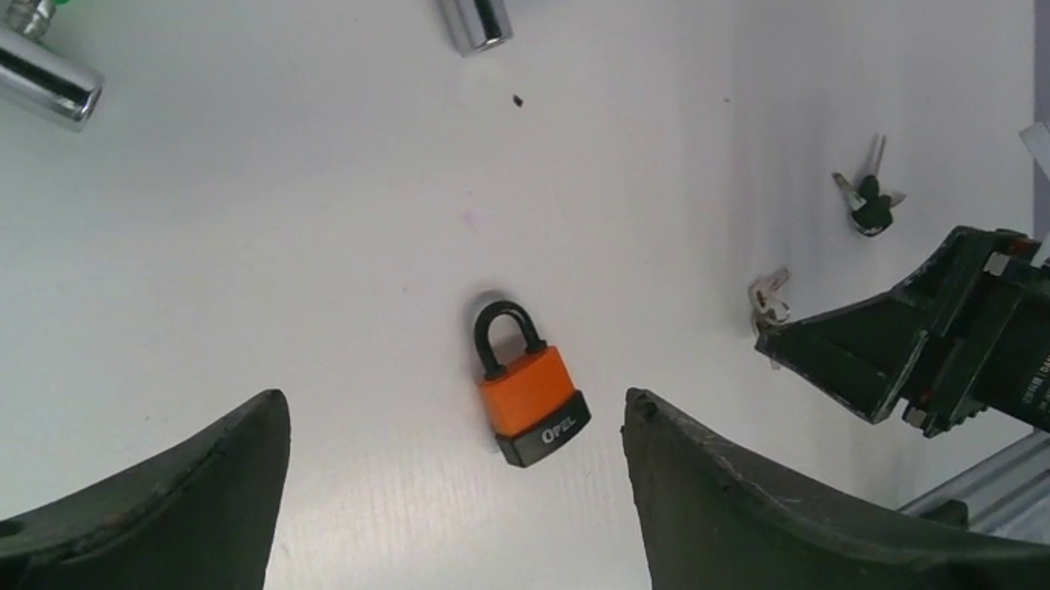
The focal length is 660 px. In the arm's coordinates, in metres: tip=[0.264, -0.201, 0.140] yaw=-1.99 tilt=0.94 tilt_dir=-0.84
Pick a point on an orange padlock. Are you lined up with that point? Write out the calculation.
Orange padlock: pixel (534, 403)
Going straight down, the gripper lands at: (298, 356)
Offset right in the image ~ 0.101 m
Offset up in the image ~ -0.026 m
Image right, in the arm's axes = (cos(yaw), sin(yaw)) = (cos(-1.99), sin(-1.99)) = (-0.407, -0.913)
Image up, in the arm's axes = (-sin(yaw), cos(yaw)) = (0.913, -0.407)
Move = offset right * image right + offset up * image up = 0.101 * (-0.407, -0.913) + (-0.026) * (0.913, -0.407) = (-0.065, -0.082) m
Target = tip + move = (0.264, -0.201) + (-0.065, -0.082) = (0.199, -0.283) m
Distance to move = sqrt((-0.065)**2 + (-0.082)**2) = 0.105 m
Lined up (within 0.02 m)? 0.105 >= 0.02, so no
